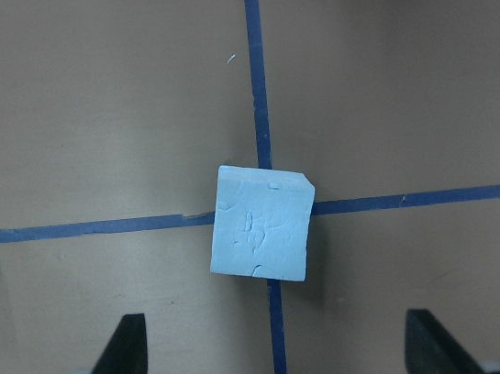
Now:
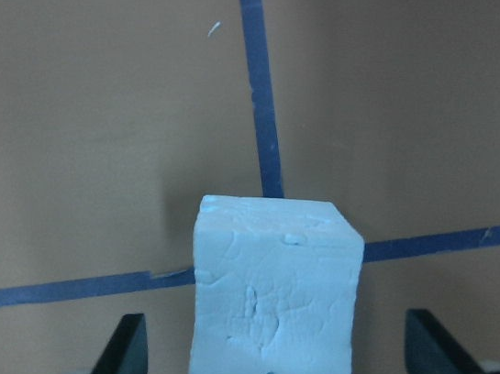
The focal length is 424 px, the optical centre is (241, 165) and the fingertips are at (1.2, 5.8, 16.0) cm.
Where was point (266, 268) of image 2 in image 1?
[258, 202]
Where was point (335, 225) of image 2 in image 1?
[301, 182]
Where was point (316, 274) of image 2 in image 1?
[287, 206]
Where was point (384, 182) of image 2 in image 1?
[337, 161]
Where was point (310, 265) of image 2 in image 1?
[284, 201]
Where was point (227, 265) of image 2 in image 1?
[236, 199]
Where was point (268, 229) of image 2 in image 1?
[260, 180]
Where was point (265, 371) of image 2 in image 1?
[256, 264]
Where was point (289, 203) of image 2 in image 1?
[274, 171]
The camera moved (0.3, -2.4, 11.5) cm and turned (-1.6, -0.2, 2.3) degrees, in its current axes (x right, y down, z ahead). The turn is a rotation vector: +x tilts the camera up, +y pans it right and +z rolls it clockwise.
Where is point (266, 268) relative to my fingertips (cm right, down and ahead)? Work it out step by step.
In image 1: (258, 202)
Lens distortion: small
With the camera's turn undone = (258, 202) rotated by (1.6, 0.2, -2.3) degrees = (261, 189)
Parallax in y = 189 - 268 = -79 px
Pixels from centre = 189 - 165 = 24 px
Depth = (focal length * move down - pixels from centre * move ahead) / parallax = (424 * (-2.4) - 24 * 11.5) / (-79) = (-1017.6 - 276) / (-79) = -1293.6 / (-79) = 16.4 cm
Right of the camera = (x - centre x) * depth / focal length = (266 - 241) * 16.4 / 424 = 1.0 cm
Down from the camera = (y - centre y) * depth / focal length = (268 - 165) * 16.4 / 424 = 4.0 cm
Offset = (right, down, depth) - fingertips = (1.0, 4.0, 16.4) - (1.2, 5.8, 16.0) = (-0.2, -1.8, 0.4) cm
Is that point where the fingertips would close? maybe
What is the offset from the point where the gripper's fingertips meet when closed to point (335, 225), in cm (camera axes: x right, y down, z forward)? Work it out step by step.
In image 1: (301, 182)
Lens distortion: small
With the camera's turn undone = (301, 182) rotated by (1.6, 0.2, -2.3) degrees = (303, 168)
Parallax in y = 168 - 225 = -57 px
Pixels from centre = 168 - 165 = 3 px
Depth = (focal length * move down - pixels from centre * move ahead) / parallax = (424 * (-2.4) - 3 * 11.5) / (-57) = (-1017.6 - 34.5) / (-57) = -1052.1 / (-57) = 18.5 cm
Right of the camera = (x - centre x) * depth / focal length = (335 - 241) * 18.5 / 424 = 4.1 cm
Down from the camera = (y - centre y) * depth / focal length = (225 - 165) * 18.5 / 424 = 2.6 cm
Offset = (right, down, depth) - fingertips = (4.1, 2.6, 18.5) - (1.2, 5.8, 16.0) = (2.9, -3.2, 2.5) cm
Is that point where the fingertips would close? no
